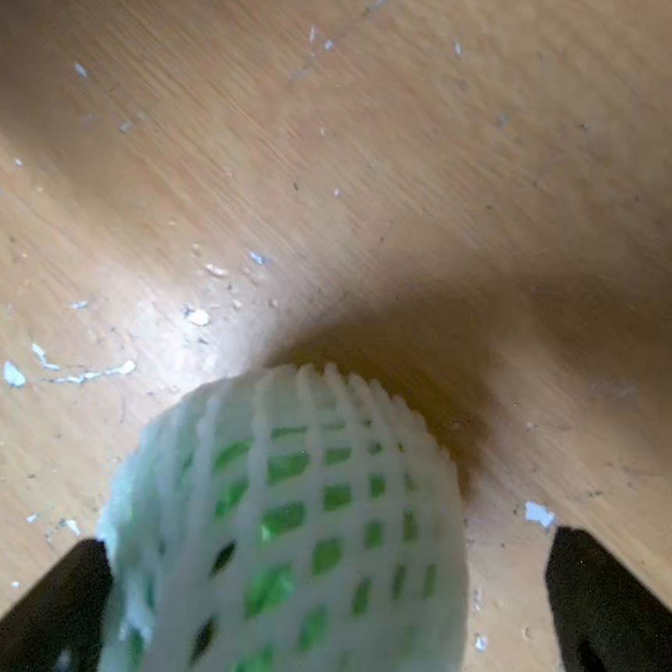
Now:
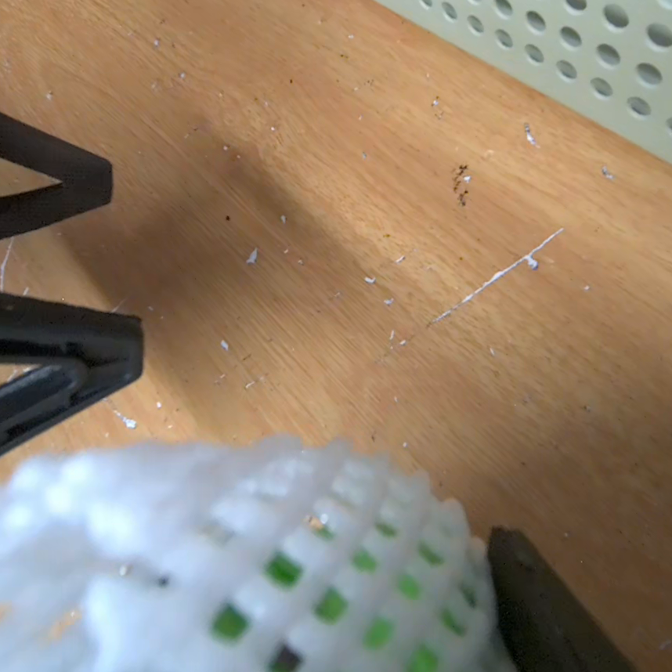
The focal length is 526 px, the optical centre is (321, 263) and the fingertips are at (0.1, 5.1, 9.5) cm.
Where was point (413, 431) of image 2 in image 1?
[346, 174]
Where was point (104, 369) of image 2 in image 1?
out of view
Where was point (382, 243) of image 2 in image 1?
out of view
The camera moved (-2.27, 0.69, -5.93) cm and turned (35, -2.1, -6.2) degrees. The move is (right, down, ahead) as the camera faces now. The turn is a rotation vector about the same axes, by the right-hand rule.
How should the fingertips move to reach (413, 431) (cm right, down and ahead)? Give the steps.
Match in image 1: (346, 174)
Lens distortion: small, but non-square pixels can throw off triangulation
Depth ≈ 18.2 cm
Right of the camera ≈ 3.2 cm
Down from the camera ≈ 5.4 cm
From the fingertips = (right, down, depth) - fingertips = (3.2, 5.4, 18.2) - (0.1, 5.1, 9.5) = (3.1, 0.3, 8.7) cm
Would closing now pinch that exact spot? no
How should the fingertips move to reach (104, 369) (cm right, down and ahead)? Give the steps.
Match in image 1: out of view, so can't triangulate
Depth ≈ 11.9 cm
Right of the camera ≈ -4.9 cm
Down from the camera ≈ 2.2 cm
From the fingertips = (right, down, depth) - fingertips = (-4.9, 2.2, 11.9) - (0.1, 5.1, 9.5) = (-5.0, -2.9, 2.4) cm
Would closing now pinch that exact spot? no
